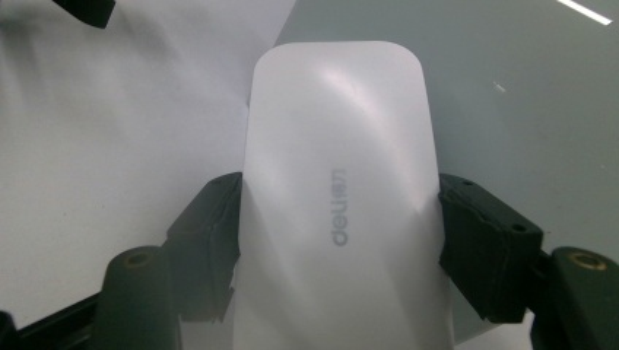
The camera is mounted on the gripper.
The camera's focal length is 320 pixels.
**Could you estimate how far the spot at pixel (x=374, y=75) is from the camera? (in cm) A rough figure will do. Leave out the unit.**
10

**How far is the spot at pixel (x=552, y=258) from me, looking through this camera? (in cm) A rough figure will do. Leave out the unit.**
6

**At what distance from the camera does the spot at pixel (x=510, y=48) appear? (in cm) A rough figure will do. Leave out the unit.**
12

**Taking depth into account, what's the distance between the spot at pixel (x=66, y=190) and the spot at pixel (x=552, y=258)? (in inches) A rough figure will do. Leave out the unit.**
9

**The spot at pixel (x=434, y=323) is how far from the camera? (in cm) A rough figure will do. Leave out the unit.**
8

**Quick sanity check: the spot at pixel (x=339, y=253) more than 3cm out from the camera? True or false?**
True

